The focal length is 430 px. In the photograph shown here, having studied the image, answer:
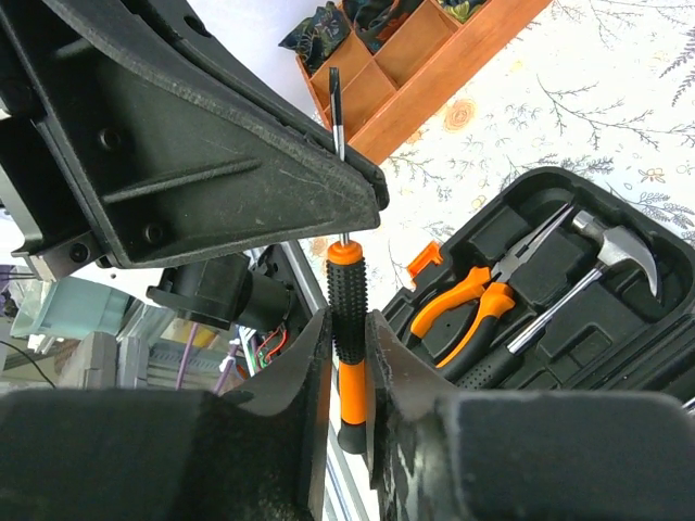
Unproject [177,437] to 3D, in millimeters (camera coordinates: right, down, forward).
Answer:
(-13, 13, 31)

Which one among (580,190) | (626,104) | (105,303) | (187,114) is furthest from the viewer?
(105,303)

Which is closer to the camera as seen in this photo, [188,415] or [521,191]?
[188,415]

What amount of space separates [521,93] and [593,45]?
6.4 centimetres

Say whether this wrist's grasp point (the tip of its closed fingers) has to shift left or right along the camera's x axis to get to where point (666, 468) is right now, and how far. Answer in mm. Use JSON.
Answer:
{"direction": "right", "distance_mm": 23}

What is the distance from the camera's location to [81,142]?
0.386 ft

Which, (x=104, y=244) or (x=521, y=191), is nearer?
(x=104, y=244)

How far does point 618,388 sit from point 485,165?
0.721 feet

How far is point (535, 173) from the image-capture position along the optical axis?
1.006 ft

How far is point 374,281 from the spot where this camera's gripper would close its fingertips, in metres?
0.28

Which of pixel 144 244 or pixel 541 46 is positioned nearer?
pixel 144 244

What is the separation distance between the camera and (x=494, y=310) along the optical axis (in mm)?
300

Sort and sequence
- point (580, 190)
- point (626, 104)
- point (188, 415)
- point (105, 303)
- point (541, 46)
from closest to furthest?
point (188, 415), point (580, 190), point (626, 104), point (541, 46), point (105, 303)

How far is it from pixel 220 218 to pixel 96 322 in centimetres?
82.4

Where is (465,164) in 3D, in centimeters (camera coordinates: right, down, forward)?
(10.7, -9.5, 39.9)

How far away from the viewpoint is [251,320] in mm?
463

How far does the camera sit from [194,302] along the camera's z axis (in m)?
0.39

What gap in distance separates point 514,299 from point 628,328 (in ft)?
0.26

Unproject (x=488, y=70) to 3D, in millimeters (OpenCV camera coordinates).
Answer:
(136, -194, 419)

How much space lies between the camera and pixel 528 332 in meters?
0.28

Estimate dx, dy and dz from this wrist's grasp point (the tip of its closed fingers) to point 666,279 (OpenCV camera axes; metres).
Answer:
(0.181, -0.010, 0.091)

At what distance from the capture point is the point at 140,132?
123mm

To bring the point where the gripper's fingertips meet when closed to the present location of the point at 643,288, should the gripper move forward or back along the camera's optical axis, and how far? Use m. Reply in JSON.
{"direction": "forward", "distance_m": 0.100}

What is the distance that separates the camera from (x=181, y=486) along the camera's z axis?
0.03 meters

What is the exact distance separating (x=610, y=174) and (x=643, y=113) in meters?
0.05

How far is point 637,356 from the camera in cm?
23.0

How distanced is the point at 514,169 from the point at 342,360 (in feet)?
0.91
